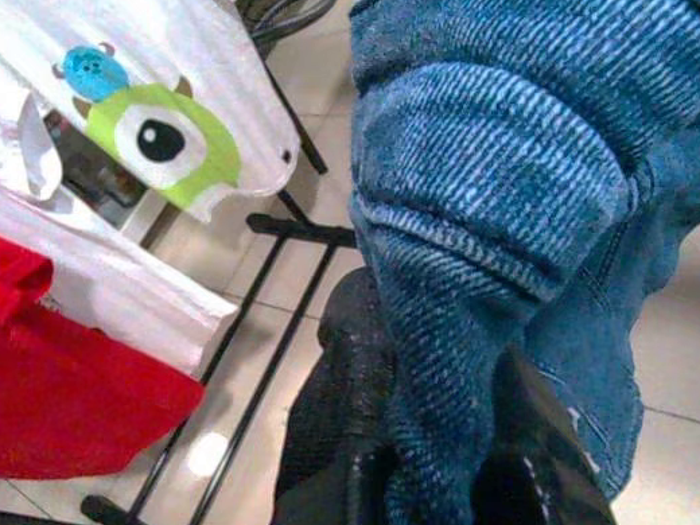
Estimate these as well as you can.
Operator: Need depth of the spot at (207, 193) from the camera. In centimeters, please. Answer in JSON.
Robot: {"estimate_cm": 94.7}
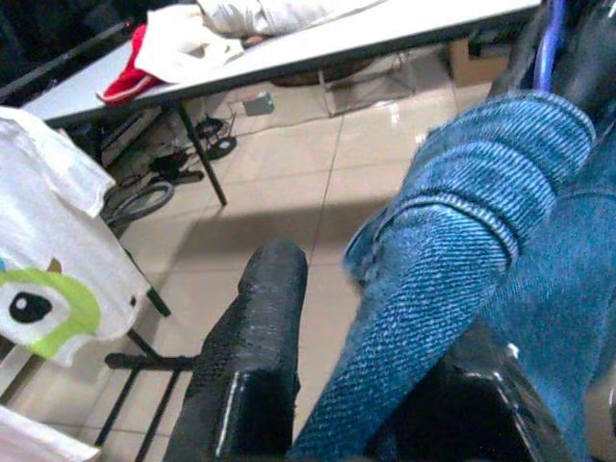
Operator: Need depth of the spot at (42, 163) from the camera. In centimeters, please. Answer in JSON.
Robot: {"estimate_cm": 73.7}
